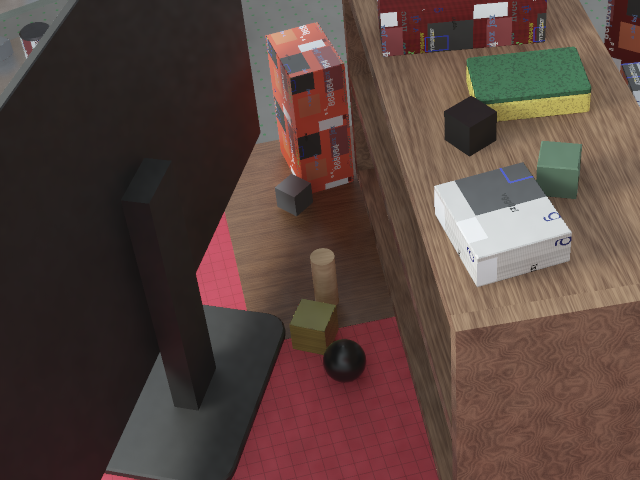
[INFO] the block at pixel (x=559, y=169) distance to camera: 94 centimetres
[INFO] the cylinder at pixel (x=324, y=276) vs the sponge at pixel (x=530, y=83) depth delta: 22 centimetres
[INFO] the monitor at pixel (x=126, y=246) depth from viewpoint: 104 centimetres
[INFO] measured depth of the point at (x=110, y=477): 115 centimetres
